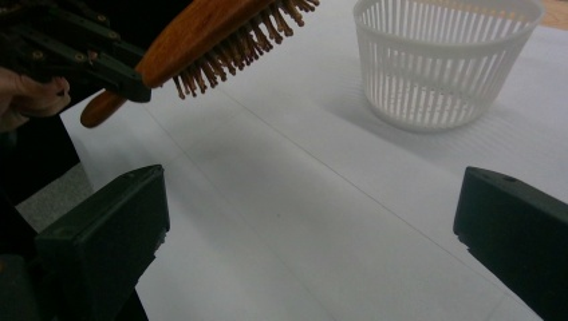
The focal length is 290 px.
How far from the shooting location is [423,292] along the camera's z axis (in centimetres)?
19.8

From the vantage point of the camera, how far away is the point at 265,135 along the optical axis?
0.33 meters

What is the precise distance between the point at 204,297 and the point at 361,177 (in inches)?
6.62

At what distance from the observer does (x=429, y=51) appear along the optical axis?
21.3 centimetres

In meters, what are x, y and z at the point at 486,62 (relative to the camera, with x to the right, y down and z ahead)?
(0.151, -0.073, 0.213)

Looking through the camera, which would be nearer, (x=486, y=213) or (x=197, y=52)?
(x=486, y=213)

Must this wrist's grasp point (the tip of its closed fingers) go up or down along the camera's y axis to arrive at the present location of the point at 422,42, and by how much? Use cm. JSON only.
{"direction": "up", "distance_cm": 9.6}

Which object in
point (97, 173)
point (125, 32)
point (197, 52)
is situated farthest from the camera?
point (125, 32)

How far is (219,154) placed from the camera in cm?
32.8

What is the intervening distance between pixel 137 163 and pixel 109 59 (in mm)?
173

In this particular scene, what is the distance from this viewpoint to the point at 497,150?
250 millimetres

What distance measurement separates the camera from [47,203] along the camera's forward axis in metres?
1.24

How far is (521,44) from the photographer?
216 millimetres

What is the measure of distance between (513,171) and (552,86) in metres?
0.12

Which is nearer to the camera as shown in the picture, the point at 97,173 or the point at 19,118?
the point at 19,118

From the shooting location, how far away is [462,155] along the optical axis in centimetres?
25.4

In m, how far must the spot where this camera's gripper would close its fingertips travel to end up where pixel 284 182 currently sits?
0.17

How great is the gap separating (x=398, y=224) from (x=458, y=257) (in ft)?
0.15

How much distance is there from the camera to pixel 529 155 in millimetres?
240

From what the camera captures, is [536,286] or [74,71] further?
[74,71]

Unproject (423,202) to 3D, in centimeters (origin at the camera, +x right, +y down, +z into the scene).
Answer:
(11.5, 3.4, 23.7)

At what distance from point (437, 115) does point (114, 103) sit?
0.28 meters

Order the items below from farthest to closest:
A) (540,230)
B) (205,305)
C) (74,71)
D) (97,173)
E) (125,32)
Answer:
(125,32), (97,173), (205,305), (74,71), (540,230)

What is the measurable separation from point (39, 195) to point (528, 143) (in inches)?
64.16

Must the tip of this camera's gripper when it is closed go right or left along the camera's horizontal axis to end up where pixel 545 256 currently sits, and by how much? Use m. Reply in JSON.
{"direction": "right", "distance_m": 0.052}

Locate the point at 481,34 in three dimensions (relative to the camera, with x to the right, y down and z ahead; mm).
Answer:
(191, -122, 277)

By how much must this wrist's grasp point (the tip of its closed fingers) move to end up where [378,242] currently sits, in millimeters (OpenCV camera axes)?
(65, 55, 114)
